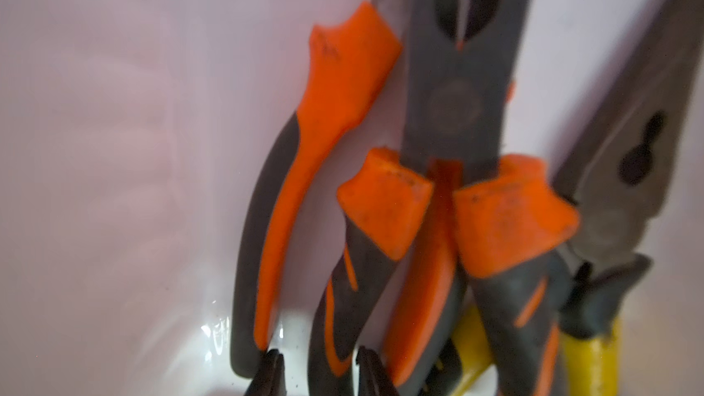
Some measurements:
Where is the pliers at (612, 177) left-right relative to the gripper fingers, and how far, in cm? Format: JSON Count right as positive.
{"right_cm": 7.1}
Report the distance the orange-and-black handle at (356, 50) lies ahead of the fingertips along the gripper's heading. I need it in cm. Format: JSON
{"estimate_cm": 0.5}
